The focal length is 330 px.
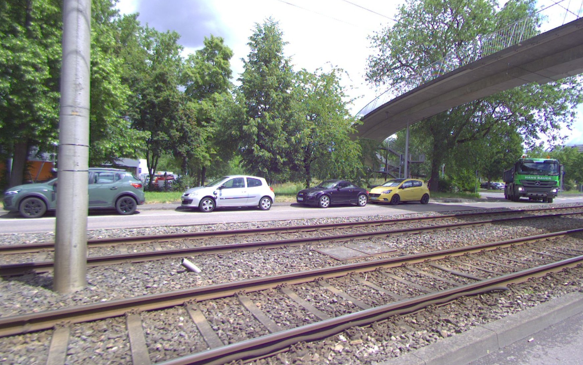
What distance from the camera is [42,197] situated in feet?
33.7

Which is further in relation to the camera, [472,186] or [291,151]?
[472,186]

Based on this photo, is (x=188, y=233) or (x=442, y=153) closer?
(x=188, y=233)

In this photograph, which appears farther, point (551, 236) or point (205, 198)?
point (205, 198)

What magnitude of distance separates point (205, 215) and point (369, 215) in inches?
225

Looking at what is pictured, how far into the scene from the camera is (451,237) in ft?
27.5

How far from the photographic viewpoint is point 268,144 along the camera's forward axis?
1798 centimetres

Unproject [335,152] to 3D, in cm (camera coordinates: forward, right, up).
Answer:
(2110, 285, 189)

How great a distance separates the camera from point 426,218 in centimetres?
1186

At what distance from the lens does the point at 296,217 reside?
34.0ft

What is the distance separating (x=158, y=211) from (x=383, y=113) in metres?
19.7

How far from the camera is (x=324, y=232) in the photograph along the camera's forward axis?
890cm

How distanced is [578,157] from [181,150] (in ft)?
227

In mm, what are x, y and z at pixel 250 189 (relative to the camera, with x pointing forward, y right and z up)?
(13882, -1755, -274)

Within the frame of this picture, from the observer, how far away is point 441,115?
3001 cm

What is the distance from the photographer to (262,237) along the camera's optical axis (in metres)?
7.96

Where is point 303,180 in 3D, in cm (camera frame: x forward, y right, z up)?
(2126, 81, 16)

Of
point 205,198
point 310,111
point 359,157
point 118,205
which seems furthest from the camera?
point 359,157

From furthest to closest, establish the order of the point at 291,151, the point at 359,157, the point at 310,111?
the point at 359,157, the point at 310,111, the point at 291,151

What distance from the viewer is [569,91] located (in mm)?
23856

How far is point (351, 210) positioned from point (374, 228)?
4.33 meters

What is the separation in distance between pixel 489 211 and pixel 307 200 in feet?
26.5

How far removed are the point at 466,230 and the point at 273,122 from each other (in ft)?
36.0
